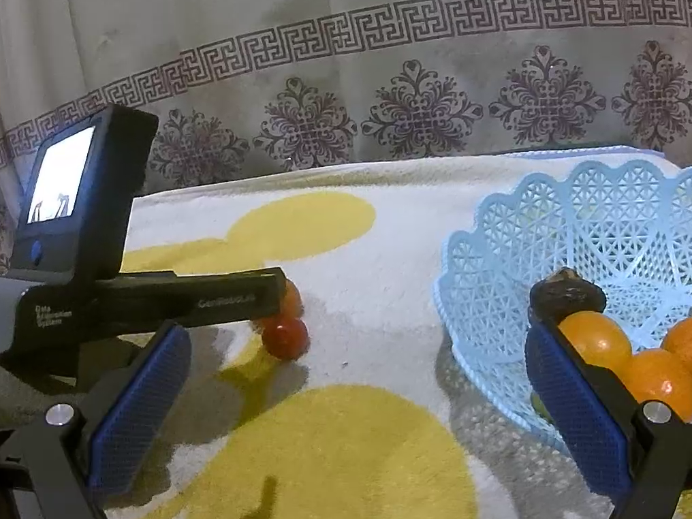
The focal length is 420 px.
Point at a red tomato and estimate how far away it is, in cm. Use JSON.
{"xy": [285, 335], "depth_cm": 23.3}
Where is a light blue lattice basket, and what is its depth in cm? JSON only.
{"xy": [644, 233], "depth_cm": 22.4}
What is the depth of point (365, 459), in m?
0.166
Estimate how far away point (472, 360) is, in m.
0.146
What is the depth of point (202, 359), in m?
0.251
